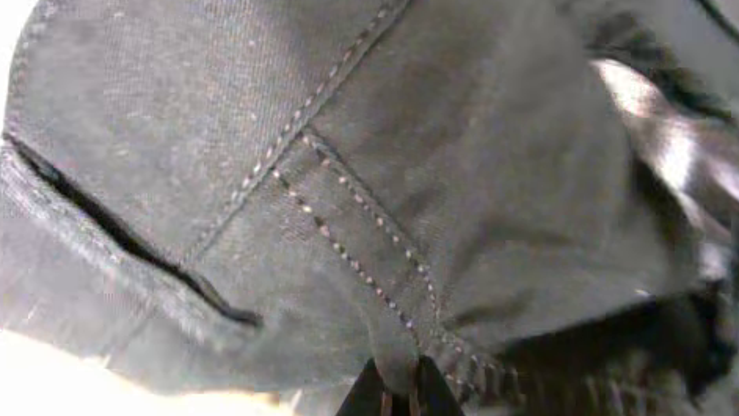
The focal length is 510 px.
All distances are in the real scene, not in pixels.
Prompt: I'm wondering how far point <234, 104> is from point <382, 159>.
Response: It's about 40mm.

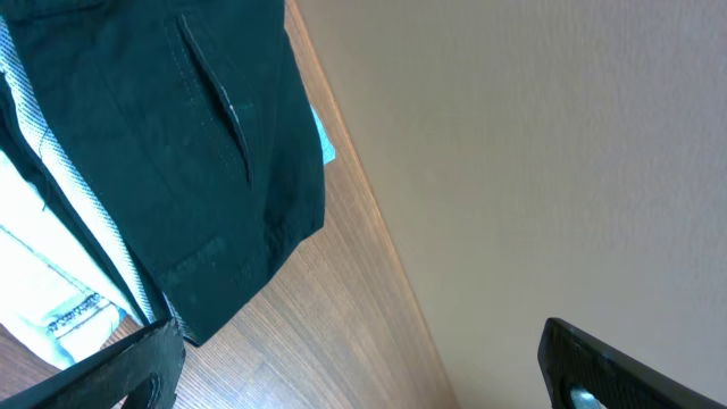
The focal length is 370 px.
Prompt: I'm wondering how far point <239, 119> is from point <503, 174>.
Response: It's about 305mm.

